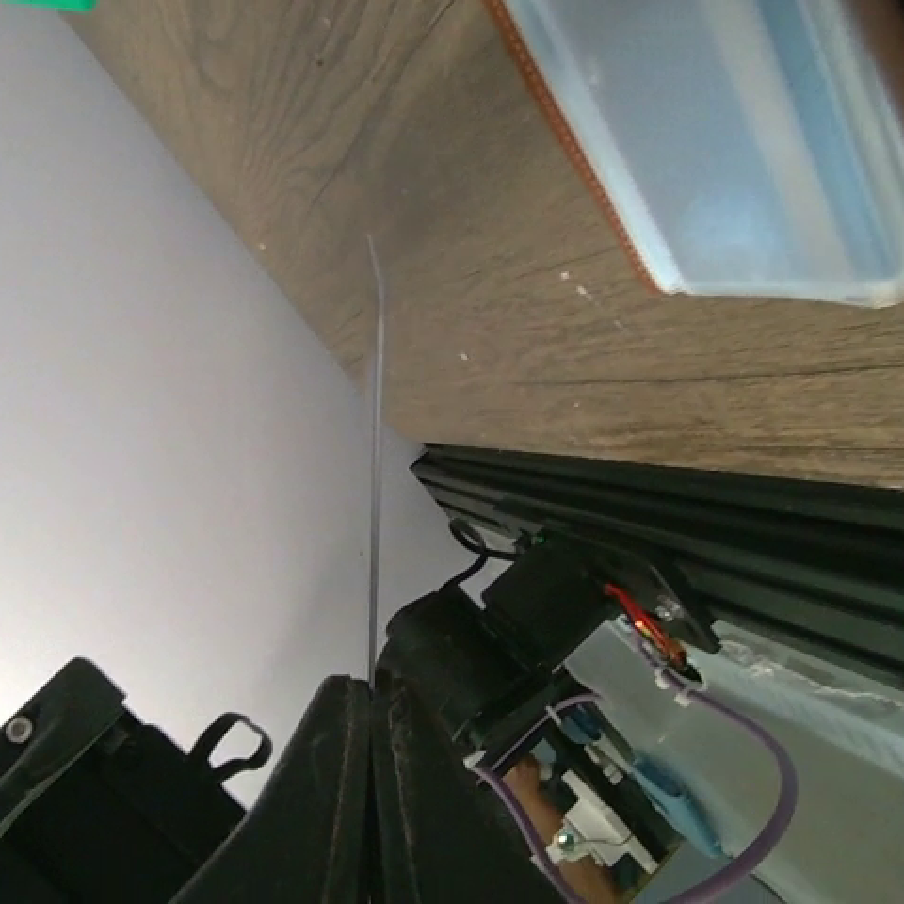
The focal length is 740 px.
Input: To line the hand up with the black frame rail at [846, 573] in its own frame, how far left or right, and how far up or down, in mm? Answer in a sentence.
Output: The sideways and vertical offset from the gripper's axis to the black frame rail at [846, 573] is 162 mm right and 70 mm down.
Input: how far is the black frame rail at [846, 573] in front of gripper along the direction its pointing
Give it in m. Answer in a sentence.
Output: The along-axis distance from the fingertips to the black frame rail at [846, 573] works out to 0.137 m.
